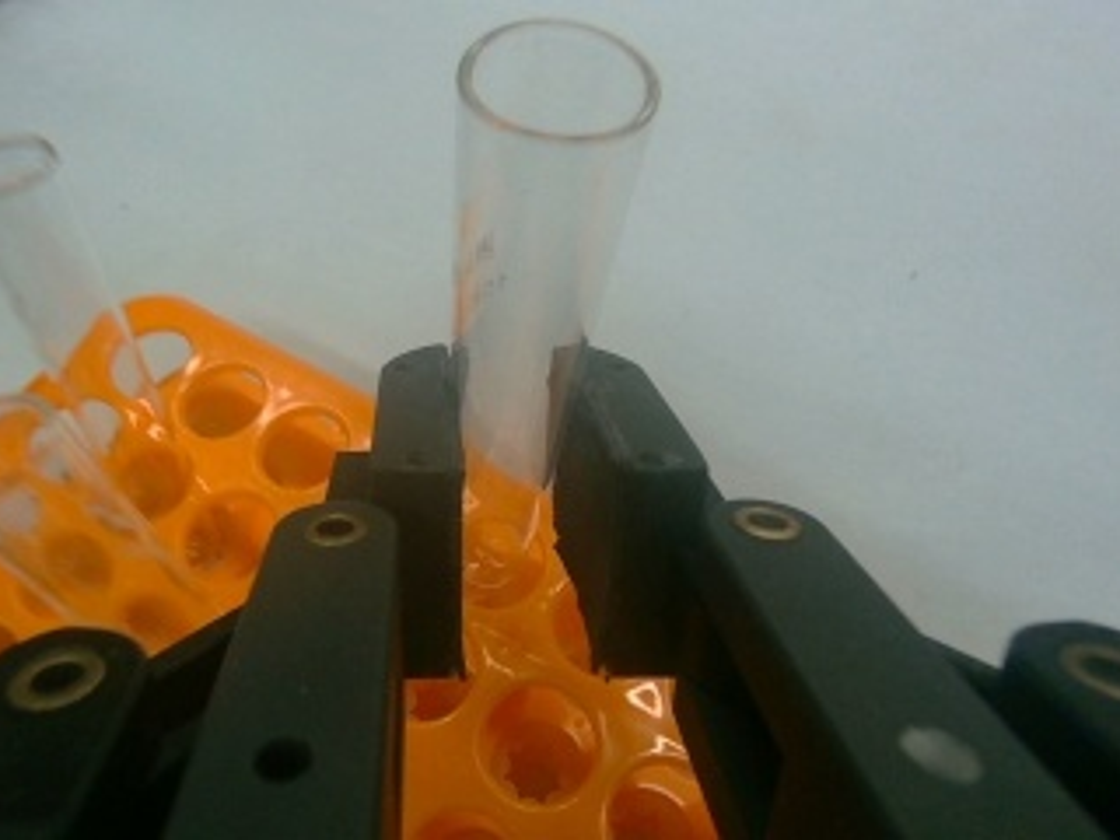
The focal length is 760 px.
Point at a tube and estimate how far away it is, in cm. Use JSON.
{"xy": [1, 176], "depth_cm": 10.1}
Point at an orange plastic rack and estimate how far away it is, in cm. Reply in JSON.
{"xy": [547, 757], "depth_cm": 12.5}
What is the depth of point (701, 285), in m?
0.23
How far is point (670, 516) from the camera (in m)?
0.08
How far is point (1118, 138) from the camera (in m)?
0.25
